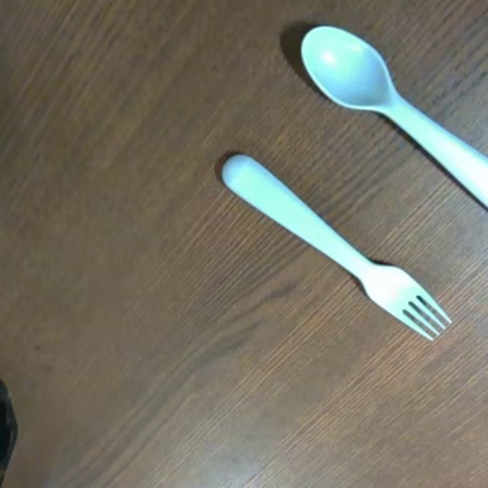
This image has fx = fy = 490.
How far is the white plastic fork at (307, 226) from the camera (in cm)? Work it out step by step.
Actual span ≈ 16.9 cm
Endpoints: (224, 164), (444, 328)
Span in pixels = √((444 − 224)² + (328 − 164)²) = 274 px
Distance from the camera = focal length × actual span ÷ span in pixels = 490 × 16.9 ÷ 274 = 30.2 cm
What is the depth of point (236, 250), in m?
0.30
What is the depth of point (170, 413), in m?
0.34
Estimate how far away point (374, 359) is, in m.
0.31
